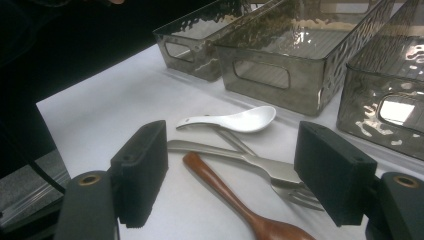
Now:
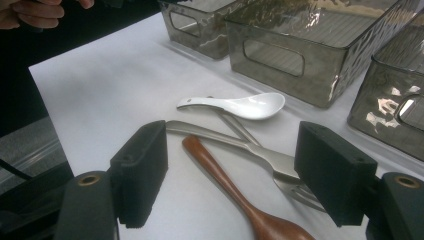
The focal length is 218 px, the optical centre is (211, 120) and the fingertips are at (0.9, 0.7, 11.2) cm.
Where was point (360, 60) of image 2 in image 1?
[341, 69]
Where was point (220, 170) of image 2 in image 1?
[220, 182]
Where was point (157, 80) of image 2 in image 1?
[156, 104]
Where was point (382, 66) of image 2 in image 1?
[356, 72]
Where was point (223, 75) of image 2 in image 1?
[218, 95]
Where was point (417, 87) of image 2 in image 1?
[390, 87]
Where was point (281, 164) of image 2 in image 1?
[277, 171]
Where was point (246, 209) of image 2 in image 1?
[247, 216]
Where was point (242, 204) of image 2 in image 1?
[243, 212]
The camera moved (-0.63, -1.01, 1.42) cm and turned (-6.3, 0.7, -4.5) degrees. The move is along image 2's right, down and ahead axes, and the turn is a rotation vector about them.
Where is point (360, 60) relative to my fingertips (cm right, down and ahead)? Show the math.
In image 1: (341, 69)
Lens distortion: small
Corrected for the turn = (341, 69) rotated by (6.3, -0.7, 4.5) degrees = (346, 54)
Disparity in x = 346 - 360 = -14 px
Pixels from centre = 346 - 211 = 135 px
Depth = (focal length * move right - pixels from centre * move ahead) / disparity = (218 * (-0.63) - 135 * 1.42) / (-14) = (-137.34 - 191.7) / (-14) = -329.04 / (-14) = 23.5 cm
Right of the camera = (x - centre x) * depth / focal length = (360 - 211) * 23.5 / 218 = 16.1 cm
Down from the camera = (y - centre y) * depth / focal length = (60 - 120) * 23.5 / 218 = -6.5 cm
Offset = (right, down, depth) - fingertips = (16.1, -6.5, 23.5) - (0.9, 0.7, 11.2) = (15.2, -7.2, 12.3) cm
If I closed now, would that point be between the fingertips? no
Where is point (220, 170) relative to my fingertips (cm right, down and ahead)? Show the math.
In image 1: (220, 182)
Lens distortion: small
Corrected for the turn = (220, 182) rotated by (6.3, -0.7, 4.5) degrees = (213, 157)
Disparity in y = 157 - 170 = -13 px
Pixels from centre = 157 - 120 = 37 px
Depth = (focal length * move down - pixels from centre * move ahead) / disparity = (218 * (-1.01) - 37 * 1.42) / (-13) = (-220.18 - 52.54) / (-13) = -272.72 / (-13) = 21.0 cm
Right of the camera = (x - centre x) * depth / focal length = (220 - 211) * 21.0 / 218 = 0.9 cm
Down from the camera = (y - centre y) * depth / focal length = (170 - 120) * 21.0 / 218 = 4.8 cm
Offset = (right, down, depth) - fingertips = (0.9, 4.8, 21.0) - (0.9, 0.7, 11.2) = (0.0, 4.1, 9.8) cm
If I closed now, would that point be between the fingertips? no
